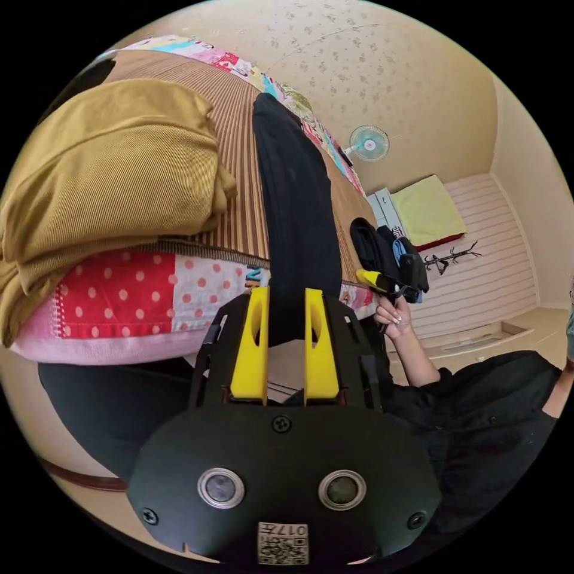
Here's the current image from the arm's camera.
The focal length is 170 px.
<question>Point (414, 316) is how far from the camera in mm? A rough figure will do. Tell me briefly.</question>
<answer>I'd say 2395 millimeters.</answer>
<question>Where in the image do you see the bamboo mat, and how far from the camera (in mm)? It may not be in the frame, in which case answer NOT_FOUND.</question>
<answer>(239, 167), 249 millimeters</answer>
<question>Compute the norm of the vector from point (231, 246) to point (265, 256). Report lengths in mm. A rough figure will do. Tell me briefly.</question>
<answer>About 61 millimeters apart.</answer>
